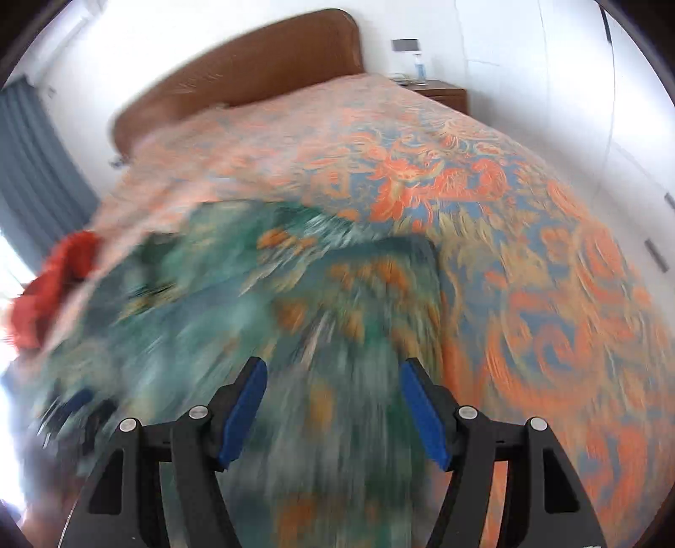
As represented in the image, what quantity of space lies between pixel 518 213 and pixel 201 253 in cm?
36.1

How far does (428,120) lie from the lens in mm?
374

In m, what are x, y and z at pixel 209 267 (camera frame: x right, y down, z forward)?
(-0.139, -0.028, 0.266)

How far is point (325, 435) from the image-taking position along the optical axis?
5.53 inches

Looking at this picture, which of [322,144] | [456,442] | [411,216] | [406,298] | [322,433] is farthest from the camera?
[322,144]

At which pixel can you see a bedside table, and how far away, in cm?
(443, 92), 111.8 cm

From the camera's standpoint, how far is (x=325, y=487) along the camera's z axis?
0.121 m

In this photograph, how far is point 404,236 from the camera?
22.8cm

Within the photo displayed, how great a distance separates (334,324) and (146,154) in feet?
5.514

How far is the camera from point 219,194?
385 millimetres

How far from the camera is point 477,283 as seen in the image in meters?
0.184

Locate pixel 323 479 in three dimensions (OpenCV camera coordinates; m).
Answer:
(-0.006, 0.110, 0.124)

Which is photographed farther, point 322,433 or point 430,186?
point 430,186

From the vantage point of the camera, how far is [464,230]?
0.217 metres

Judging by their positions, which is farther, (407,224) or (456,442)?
(407,224)

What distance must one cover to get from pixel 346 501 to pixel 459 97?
1.853m

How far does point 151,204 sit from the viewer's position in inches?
23.65

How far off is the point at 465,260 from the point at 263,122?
0.900 metres
